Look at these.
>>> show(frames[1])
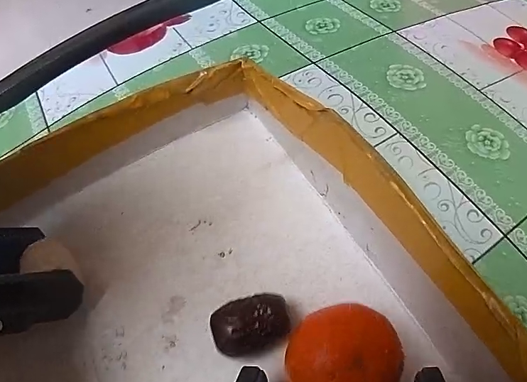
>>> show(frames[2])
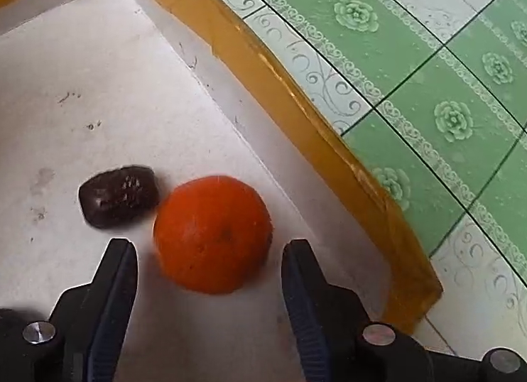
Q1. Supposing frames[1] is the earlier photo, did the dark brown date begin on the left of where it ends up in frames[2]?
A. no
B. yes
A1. A.

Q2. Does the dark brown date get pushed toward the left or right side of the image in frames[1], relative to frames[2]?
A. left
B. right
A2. B.

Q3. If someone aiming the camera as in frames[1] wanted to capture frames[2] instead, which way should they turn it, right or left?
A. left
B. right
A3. B.

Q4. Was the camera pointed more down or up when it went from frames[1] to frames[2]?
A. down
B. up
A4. A.

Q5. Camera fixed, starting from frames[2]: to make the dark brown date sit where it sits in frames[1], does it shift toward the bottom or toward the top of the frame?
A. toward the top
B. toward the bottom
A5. B.

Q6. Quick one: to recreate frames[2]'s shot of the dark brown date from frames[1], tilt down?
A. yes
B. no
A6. A.

